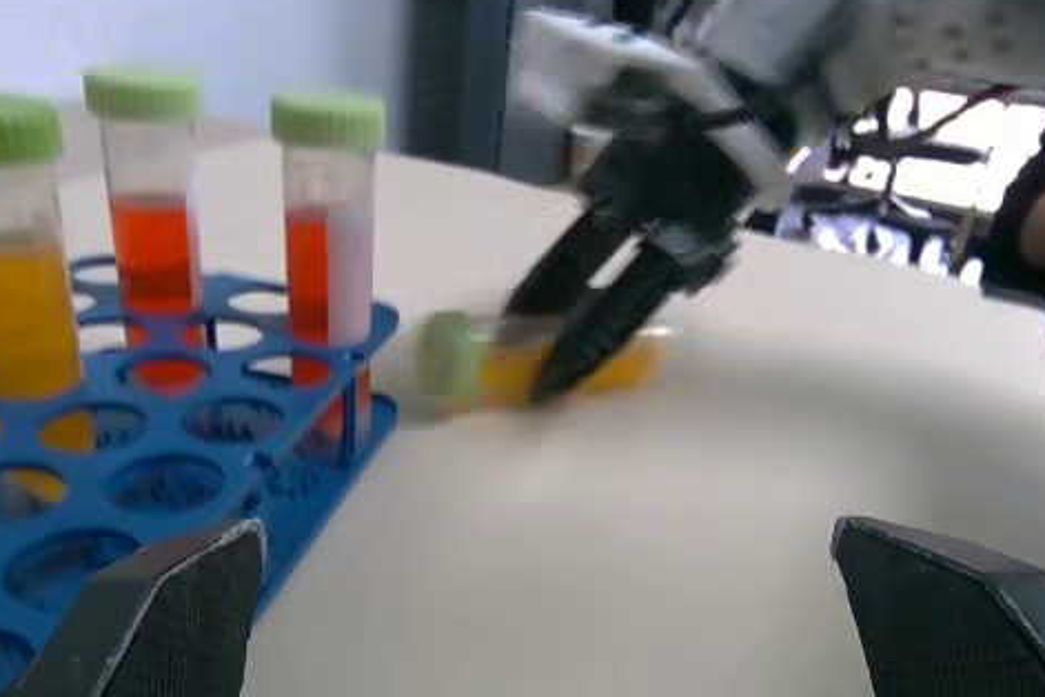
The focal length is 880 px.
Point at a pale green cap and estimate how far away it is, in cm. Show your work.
Position in the image: (309, 120)
Edges: (271, 120), (384, 120)
Size in the image = 384 - 271 = 113 px
True size ≈ 3.3 cm
Depth = focal length * true size / size in the image = 880 * 3.3 / 113 = 25.7 cm
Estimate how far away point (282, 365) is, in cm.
30.0
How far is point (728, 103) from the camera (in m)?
0.315
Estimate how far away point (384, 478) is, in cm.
30.6
